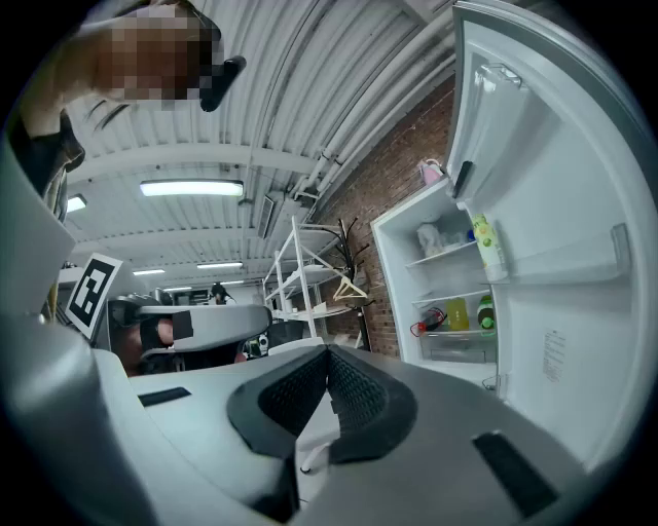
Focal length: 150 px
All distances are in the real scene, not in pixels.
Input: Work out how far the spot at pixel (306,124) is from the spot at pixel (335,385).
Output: About 2.11m.
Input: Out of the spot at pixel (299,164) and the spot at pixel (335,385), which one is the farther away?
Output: The spot at pixel (299,164), by depth.
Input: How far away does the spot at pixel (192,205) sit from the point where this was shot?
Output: 2.10m or so.
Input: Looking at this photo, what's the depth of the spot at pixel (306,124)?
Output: That's 1.37m.
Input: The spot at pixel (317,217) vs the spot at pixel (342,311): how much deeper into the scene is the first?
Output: 1.12m farther.
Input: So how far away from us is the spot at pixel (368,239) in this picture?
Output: Looks like 1.63m.
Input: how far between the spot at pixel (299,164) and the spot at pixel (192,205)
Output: Roughly 2.04m in a straight line.
